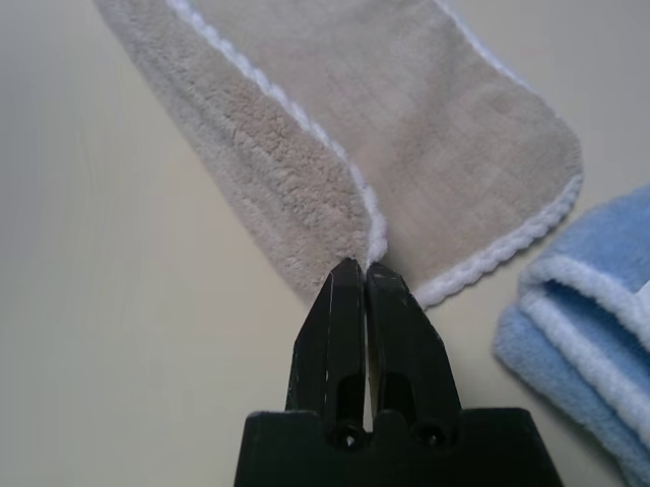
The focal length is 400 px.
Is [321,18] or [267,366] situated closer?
[267,366]

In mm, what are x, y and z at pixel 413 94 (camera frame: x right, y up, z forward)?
(52, 82, 219)

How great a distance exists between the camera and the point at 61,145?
19.6cm

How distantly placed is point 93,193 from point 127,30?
0.109 meters

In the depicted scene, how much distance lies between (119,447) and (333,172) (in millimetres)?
129

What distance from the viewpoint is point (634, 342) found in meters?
0.115

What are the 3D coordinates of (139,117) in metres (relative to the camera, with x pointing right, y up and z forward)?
(-0.093, 0.066, 0.205)

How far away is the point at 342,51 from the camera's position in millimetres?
228

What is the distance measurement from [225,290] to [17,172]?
12.0 centimetres

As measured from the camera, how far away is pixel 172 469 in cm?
13.7

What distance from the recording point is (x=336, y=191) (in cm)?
15.8

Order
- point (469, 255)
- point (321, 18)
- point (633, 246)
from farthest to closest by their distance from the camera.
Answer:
point (321, 18) → point (469, 255) → point (633, 246)

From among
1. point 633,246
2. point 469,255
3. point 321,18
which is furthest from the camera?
point 321,18

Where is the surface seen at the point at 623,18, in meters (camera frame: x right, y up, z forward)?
(0.198, 0.147, 0.258)

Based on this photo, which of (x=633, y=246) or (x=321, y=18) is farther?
(x=321, y=18)

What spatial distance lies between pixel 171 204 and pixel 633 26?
305 mm

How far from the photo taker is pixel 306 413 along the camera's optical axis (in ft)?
0.217

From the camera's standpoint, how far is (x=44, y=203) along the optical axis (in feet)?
0.595

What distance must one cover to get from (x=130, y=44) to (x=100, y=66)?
21 millimetres

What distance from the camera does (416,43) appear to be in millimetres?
236

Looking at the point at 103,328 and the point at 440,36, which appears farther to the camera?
the point at 440,36

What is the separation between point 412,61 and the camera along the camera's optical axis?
0.754ft

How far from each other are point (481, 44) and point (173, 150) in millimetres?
192
